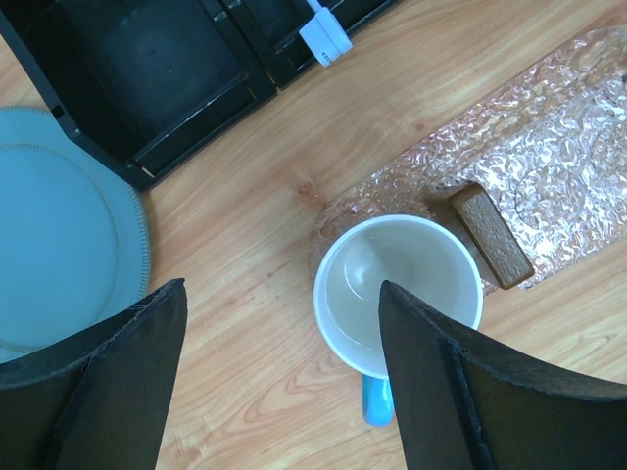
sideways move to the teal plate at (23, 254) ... 214 mm left
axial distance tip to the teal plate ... 126 mm
